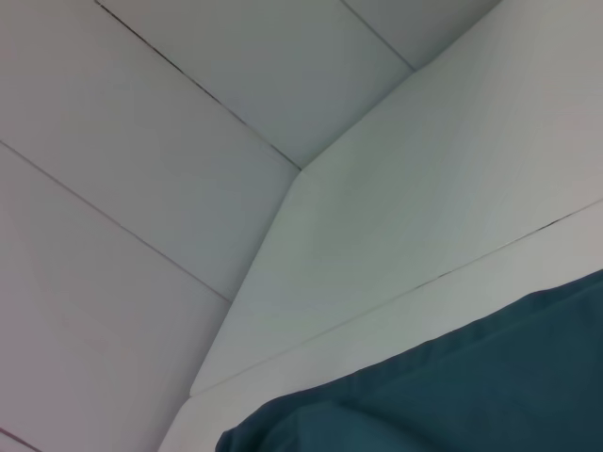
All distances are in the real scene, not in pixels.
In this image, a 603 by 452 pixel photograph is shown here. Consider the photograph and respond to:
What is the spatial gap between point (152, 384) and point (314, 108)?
630mm

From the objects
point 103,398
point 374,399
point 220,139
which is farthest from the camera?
point 220,139

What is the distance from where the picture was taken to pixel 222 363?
921 mm

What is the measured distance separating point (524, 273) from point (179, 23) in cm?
92.6

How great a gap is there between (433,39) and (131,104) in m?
0.599

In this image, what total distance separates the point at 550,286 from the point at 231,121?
0.977m

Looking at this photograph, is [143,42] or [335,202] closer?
[335,202]

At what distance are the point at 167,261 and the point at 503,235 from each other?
0.733 m

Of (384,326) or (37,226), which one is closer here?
(384,326)

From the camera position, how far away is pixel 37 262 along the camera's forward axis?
0.948 meters

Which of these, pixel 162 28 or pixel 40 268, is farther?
pixel 162 28

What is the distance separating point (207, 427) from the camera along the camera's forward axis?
0.794m

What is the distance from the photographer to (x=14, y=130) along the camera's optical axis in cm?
100.5

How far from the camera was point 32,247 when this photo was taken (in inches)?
37.50

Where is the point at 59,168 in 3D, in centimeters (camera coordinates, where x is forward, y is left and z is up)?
(103.2, 44.3, 10.9)

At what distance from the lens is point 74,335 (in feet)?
3.080

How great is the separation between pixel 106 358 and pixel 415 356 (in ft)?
2.093

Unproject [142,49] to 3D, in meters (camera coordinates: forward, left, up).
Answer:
(1.197, 0.342, 0.373)

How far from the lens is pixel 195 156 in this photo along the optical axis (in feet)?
3.956

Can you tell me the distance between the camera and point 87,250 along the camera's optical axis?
100.6 centimetres

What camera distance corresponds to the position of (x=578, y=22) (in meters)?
0.648

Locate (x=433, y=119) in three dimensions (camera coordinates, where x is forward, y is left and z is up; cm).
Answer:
(83.4, -18.5, 16.0)

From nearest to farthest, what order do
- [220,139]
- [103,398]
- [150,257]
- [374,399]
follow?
[374,399] → [103,398] → [150,257] → [220,139]
